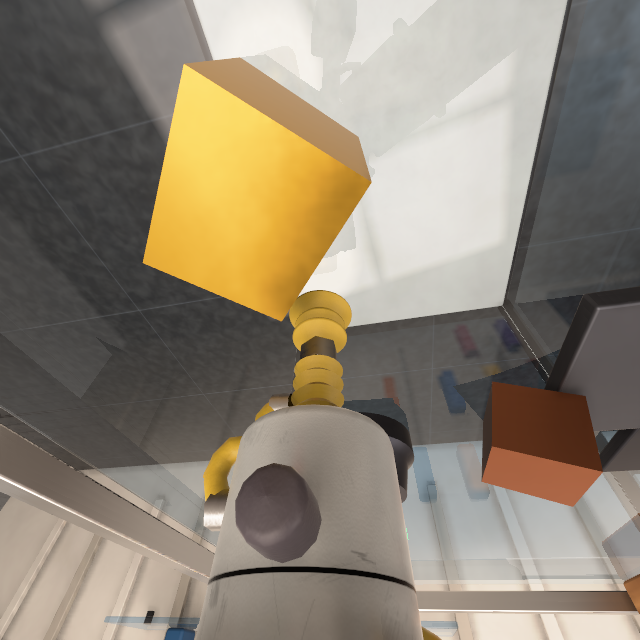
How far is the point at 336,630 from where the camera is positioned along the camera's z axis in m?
0.043

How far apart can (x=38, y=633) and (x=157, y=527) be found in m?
2.349

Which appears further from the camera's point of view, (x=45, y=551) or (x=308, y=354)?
(x=45, y=551)

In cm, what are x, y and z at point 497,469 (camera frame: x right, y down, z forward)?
(10.6, 8.9, 18.6)

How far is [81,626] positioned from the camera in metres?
1.658

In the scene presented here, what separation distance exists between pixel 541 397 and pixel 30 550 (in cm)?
307.6

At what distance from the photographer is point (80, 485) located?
0.937 feet

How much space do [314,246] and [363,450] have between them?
5.3cm

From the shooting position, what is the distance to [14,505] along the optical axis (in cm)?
229.0

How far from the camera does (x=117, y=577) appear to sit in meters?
1.795

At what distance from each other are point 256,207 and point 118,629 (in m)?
2.464

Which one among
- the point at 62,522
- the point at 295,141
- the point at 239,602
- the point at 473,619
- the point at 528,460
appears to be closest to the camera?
the point at 239,602

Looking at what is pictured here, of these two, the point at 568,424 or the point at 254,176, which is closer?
the point at 254,176

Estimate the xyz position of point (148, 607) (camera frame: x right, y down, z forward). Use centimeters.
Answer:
(-91.1, 152.7, 165.8)

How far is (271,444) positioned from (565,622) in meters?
2.046

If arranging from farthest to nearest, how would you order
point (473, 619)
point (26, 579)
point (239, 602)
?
point (26, 579)
point (473, 619)
point (239, 602)

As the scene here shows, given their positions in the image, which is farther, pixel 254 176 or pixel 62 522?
pixel 62 522

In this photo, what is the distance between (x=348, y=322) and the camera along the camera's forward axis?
12.5cm

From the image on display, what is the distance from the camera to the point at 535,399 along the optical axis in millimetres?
187

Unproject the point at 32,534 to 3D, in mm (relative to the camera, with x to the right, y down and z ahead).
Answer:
(-1931, 1441, 2096)

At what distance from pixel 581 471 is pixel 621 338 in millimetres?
70

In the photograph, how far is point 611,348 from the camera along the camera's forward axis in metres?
0.162

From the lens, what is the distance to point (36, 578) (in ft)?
6.182
